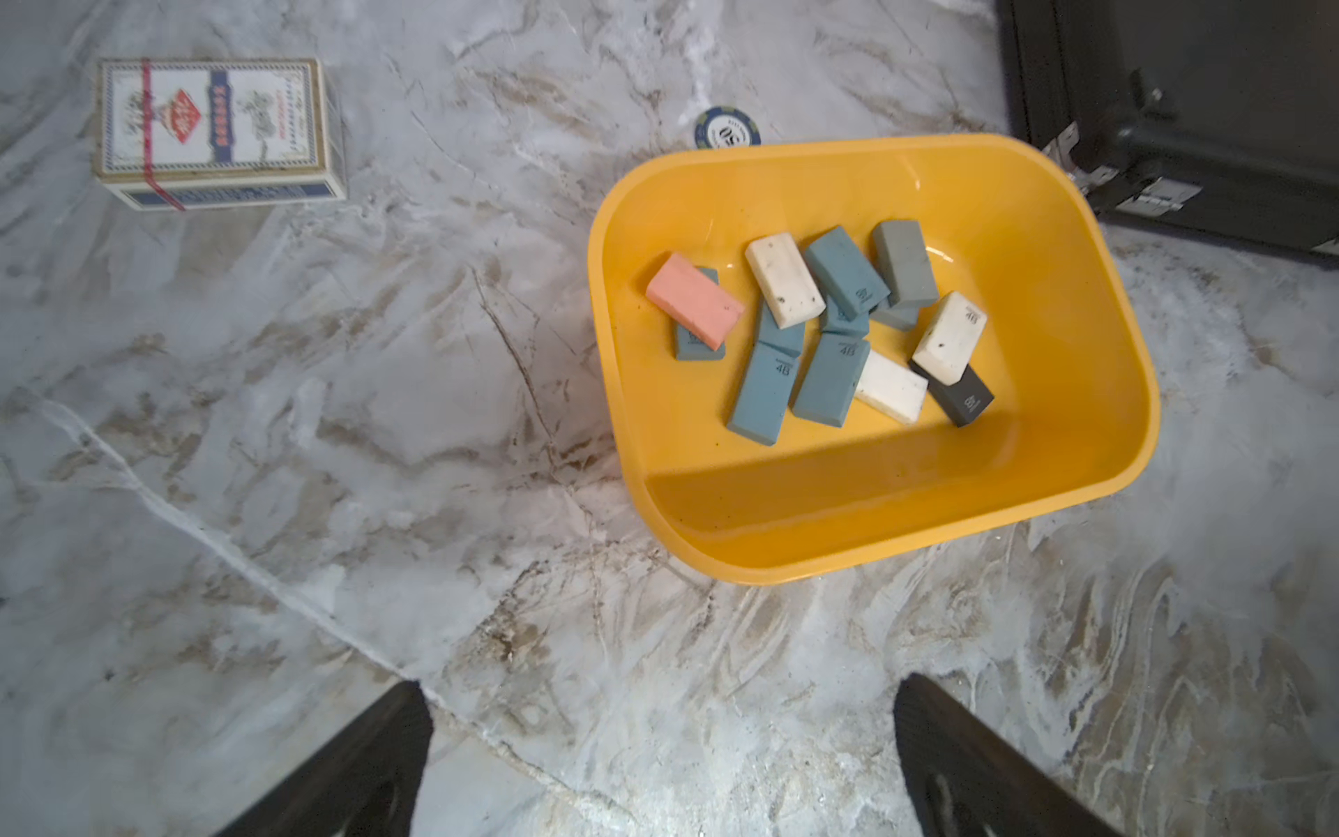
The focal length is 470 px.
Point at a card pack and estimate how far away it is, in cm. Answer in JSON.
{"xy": [214, 130], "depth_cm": 21.0}
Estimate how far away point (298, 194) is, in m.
0.22
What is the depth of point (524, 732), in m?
0.20
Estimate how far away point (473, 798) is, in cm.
19.2
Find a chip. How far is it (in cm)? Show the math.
Position in the image: (726, 130)
Edge pixels: (695, 129), (754, 124)
Apparent size = sqrt((754 - 695)^2 + (129 - 124)^2) = 59 px
True size: about 3.6 cm
Depth = focal length * true size / apparent size = 470 * 3.6 / 59 = 28.7 cm
